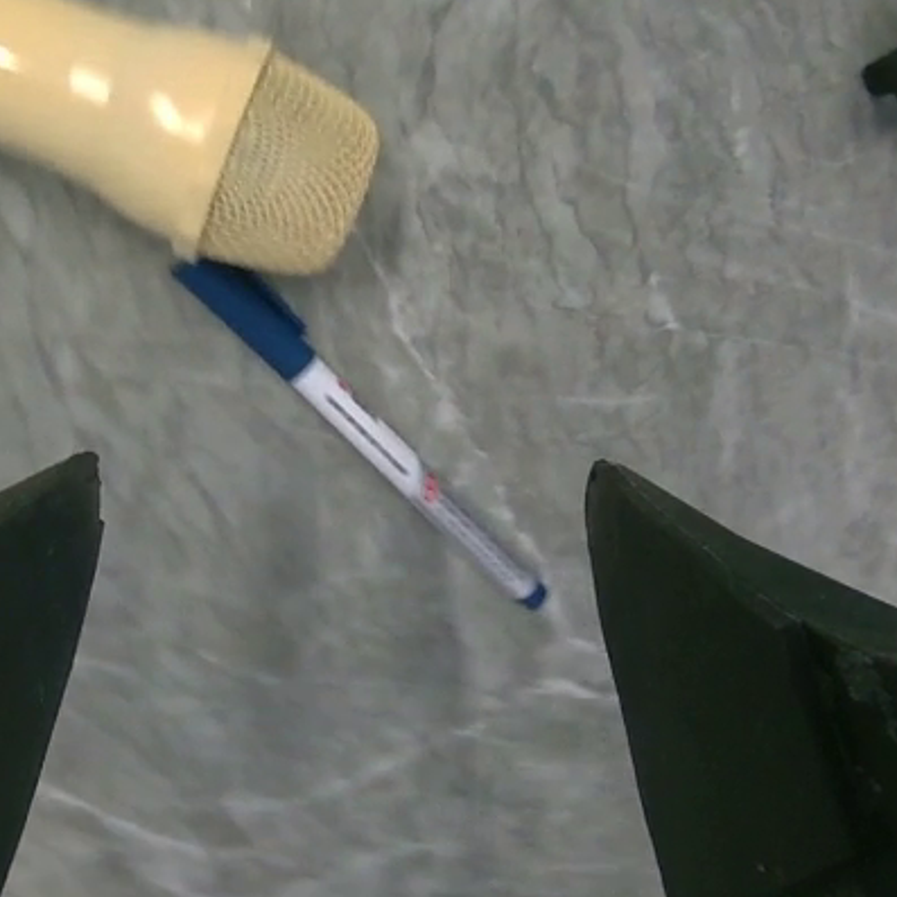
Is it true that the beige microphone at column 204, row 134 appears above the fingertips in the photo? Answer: yes
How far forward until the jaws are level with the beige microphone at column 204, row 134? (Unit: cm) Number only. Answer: 6.6
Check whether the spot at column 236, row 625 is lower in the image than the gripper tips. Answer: yes
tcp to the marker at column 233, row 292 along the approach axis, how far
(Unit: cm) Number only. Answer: 7.5
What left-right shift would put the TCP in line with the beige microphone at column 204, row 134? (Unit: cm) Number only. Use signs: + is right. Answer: -2.8
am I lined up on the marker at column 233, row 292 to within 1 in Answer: no
